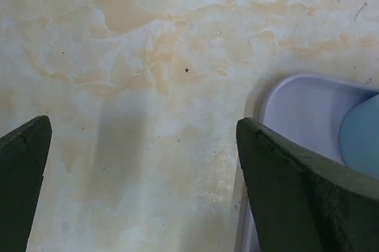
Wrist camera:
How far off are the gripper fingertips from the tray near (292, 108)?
About 5.3 in.
